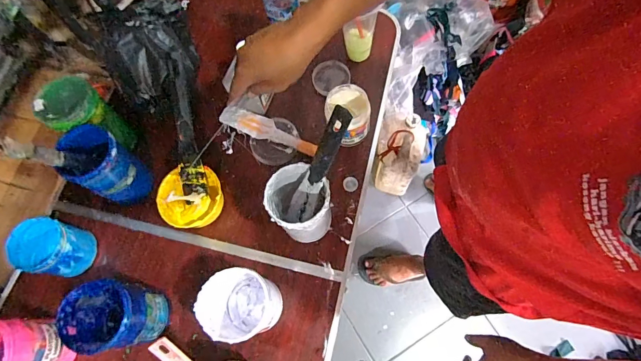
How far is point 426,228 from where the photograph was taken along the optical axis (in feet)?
4.421

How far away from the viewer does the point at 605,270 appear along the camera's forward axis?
0.281 metres

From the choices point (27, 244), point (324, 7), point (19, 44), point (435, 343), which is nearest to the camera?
point (324, 7)

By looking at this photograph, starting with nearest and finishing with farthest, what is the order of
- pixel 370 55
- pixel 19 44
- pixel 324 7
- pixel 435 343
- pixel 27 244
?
1. pixel 324 7
2. pixel 27 244
3. pixel 370 55
4. pixel 435 343
5. pixel 19 44

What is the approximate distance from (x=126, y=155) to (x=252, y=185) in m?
0.226

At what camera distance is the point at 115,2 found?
1.512m

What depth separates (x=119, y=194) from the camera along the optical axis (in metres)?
0.669

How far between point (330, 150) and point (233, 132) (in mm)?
205

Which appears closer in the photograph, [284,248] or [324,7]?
[324,7]

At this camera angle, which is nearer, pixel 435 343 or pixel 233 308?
pixel 233 308

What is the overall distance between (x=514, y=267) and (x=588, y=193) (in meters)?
0.210

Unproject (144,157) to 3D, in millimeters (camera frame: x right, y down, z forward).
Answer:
(-335, -44, 690)

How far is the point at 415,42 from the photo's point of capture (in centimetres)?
116.1

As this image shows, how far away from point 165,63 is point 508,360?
0.719 meters

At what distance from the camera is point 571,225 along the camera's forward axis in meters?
0.270

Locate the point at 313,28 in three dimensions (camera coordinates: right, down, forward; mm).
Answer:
(-8, -175, 417)

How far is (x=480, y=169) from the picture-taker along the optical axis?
1.184 feet

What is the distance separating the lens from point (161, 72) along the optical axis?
25.49 inches

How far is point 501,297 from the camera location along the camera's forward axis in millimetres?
484

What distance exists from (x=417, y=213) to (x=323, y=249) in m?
0.789

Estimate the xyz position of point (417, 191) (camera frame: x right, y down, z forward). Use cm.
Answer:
(37.1, 4.3, 138.7)

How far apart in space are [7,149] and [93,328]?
285 mm

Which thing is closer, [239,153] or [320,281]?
[320,281]
